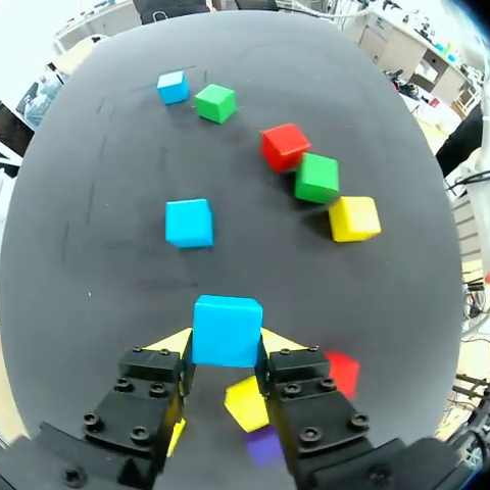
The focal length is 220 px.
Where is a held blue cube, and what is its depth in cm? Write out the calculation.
Pixel: (226, 328)
Edges: (192, 329), (261, 334)
Size in the image = √((261 - 192)² + (334 - 329)²) = 69 px
Actual size ≈ 3.1 cm
Distance from the camera = focal length · actual size / size in the image = 220 · 3.1 / 69 = 9.9 cm
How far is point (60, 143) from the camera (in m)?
0.226
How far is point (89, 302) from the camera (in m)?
0.176
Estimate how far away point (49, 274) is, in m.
0.186
